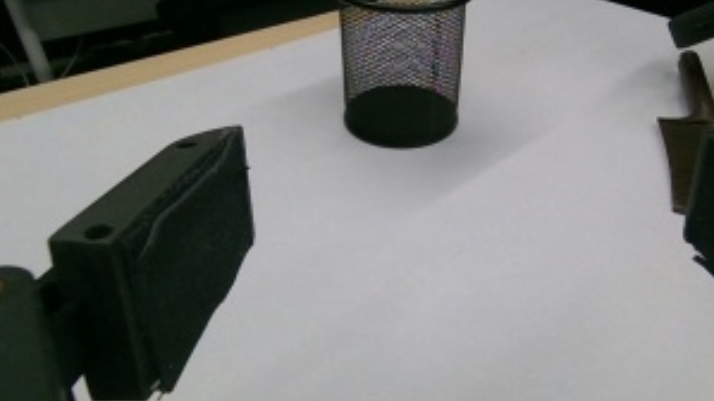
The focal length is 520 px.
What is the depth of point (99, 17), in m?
1.488
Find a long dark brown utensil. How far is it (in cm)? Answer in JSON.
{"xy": [684, 130], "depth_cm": 37.5}
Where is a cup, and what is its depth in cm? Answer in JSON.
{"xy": [423, 20], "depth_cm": 30.4}
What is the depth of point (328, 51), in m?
0.483
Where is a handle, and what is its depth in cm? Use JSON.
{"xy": [703, 106], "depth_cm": 39.1}
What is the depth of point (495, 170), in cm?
33.7
